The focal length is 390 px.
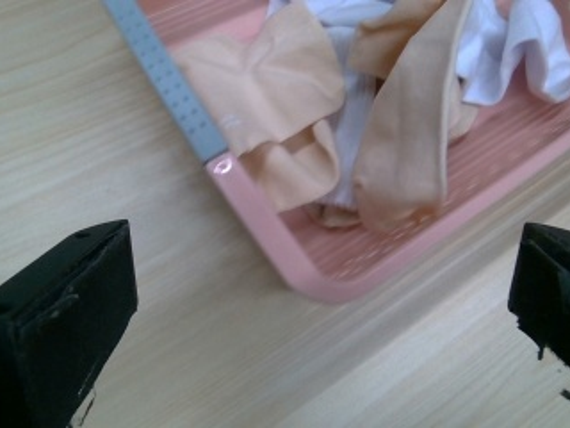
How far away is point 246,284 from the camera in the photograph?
207 millimetres

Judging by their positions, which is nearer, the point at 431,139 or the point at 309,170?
the point at 431,139

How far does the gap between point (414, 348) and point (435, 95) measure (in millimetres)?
134

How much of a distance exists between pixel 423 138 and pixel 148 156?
0.148m

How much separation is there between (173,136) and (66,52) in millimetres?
84

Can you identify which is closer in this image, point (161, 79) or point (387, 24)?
point (161, 79)

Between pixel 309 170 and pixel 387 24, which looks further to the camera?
pixel 309 170

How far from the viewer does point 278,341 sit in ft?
0.662

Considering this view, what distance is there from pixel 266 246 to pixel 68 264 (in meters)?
0.068

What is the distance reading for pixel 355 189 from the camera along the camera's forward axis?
176 millimetres

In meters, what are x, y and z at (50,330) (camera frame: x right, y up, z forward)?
(-0.038, -0.019, 0.062)

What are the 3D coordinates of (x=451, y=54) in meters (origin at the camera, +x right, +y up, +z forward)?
(0.066, 0.063, 0.152)

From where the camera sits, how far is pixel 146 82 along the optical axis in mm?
232

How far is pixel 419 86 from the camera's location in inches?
6.18

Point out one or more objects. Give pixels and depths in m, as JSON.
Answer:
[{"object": "pink basket", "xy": [266, 232], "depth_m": 0.130}, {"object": "grey handle strip", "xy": [168, 81], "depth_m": 0.140}]

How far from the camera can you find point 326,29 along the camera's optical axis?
214mm

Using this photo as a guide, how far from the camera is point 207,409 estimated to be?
18.9 cm

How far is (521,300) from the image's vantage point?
0.086 meters
